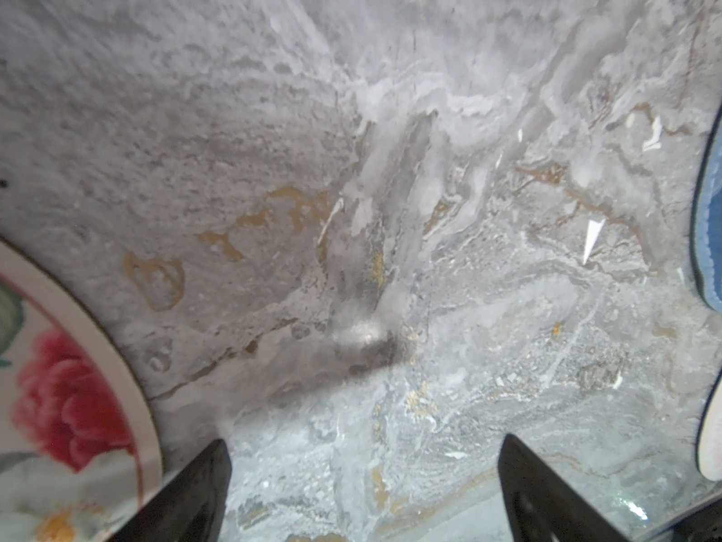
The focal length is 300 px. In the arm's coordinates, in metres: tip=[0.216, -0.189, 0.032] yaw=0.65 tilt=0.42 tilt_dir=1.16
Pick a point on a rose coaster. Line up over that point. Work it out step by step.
Rose coaster: pixel (9, 399)
Where the gripper would land: (348, 407)
Error right in the picture: about -0.088 m
Error up in the picture: about 0.026 m
Picture right, in the arm's axes = (cos(yaw), sin(yaw)) = (cos(0.65), sin(0.65)) = (0.796, 0.605)
Picture up, in the arm's axes = (-sin(yaw), cos(yaw)) = (-0.605, 0.796)
Move = error right * picture right + error up * picture up = -0.088 * (0.796, 0.605) + 0.026 * (-0.605, 0.796) = (-0.086, -0.033) m
Goal = tip + move = (0.216, -0.189) + (-0.086, -0.033) = (0.130, -0.222) m
Length of the move = sqrt((-0.086)^2 + (-0.033)^2) = 0.092 m
Lined up before the move (within 0.02 m)? 0.092 >= 0.02, so no
